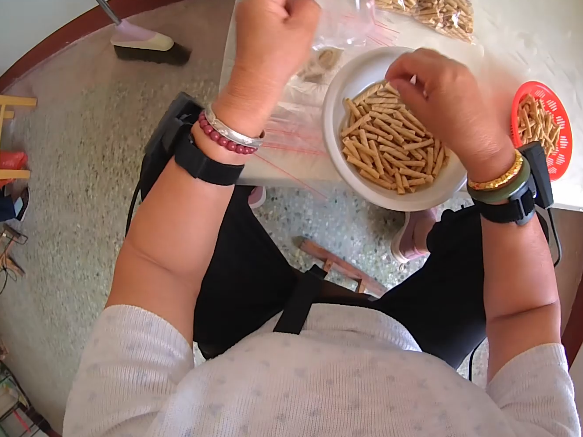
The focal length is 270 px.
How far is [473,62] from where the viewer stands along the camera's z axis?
30.5cm

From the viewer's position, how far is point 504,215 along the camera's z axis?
0.19 m

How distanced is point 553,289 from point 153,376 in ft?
1.27

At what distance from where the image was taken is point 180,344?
199 millimetres

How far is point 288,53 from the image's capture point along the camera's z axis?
0.551ft

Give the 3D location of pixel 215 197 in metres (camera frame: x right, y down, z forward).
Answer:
(-0.069, -0.019, 0.239)

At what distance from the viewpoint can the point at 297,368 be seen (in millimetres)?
207

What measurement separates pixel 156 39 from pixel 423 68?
0.83 meters

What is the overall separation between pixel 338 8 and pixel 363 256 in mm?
711

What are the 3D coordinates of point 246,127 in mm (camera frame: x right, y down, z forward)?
(-36, -72, 204)

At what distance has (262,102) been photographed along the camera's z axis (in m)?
0.19

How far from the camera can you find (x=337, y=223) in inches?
31.57

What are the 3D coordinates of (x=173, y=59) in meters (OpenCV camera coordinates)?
(-0.412, -0.533, 0.737)

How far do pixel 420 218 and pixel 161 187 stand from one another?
2.160 ft

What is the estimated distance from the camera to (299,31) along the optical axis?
6.31 inches

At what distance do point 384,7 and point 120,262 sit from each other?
0.48m

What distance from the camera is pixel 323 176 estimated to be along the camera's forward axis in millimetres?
357

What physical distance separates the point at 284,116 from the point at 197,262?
21.3 centimetres
